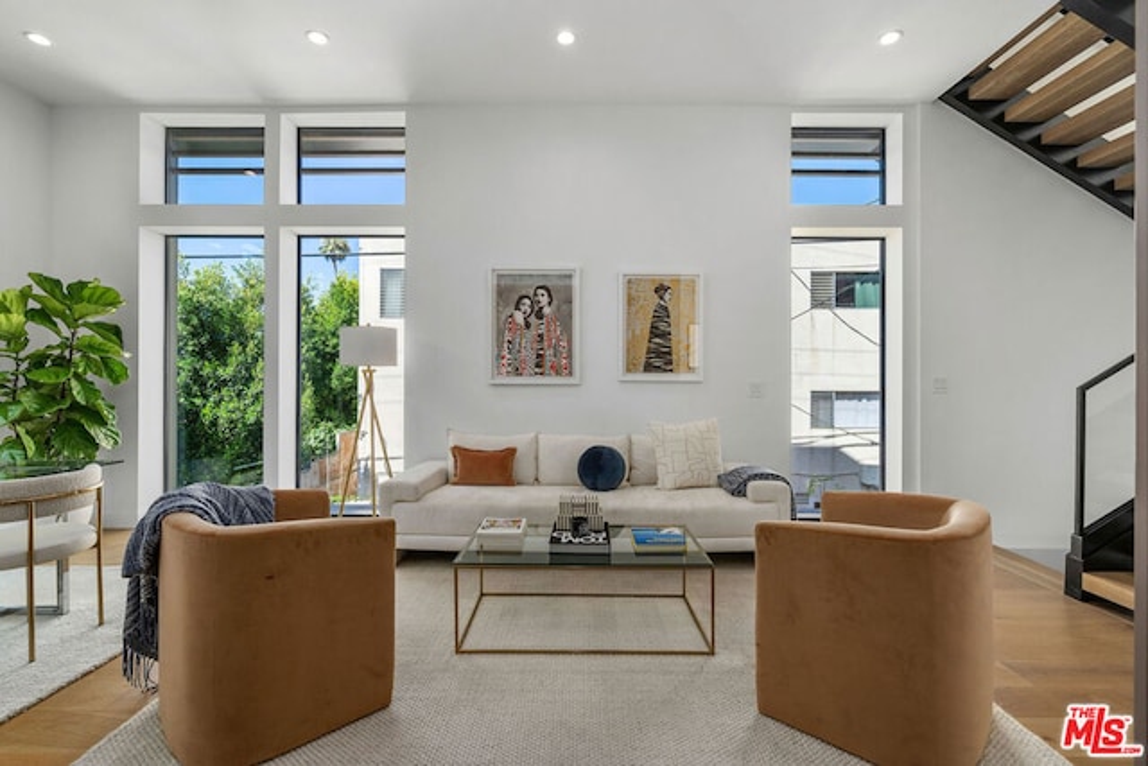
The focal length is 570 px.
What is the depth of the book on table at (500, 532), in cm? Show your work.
Edge pixels: (475, 534), (525, 534)
True span ≈ 24.9 cm
Span in the image = 525 − 475 = 50 px
Distance = focal length × true span / span in the image = 570 × 24.9 / 50 = 283.9 cm
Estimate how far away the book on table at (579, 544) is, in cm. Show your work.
Edge pixels: (548, 543), (609, 540)
True span ≈ 29.5 cm
Span in the image = √((609 − 548)² + (543 − 540)²) = 61 px
Distance = focal length × true span / span in the image = 570 × 29.5 / 61 = 275.7 cm
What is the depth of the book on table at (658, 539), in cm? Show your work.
Edge pixels: (631, 540), (687, 539)
True span ≈ 26.5 cm
Span in the image = √((687 − 631)² + (540 − 539)²) = 56 px
Distance = focal length × true span / span in the image = 570 × 26.5 / 56 = 269.7 cm
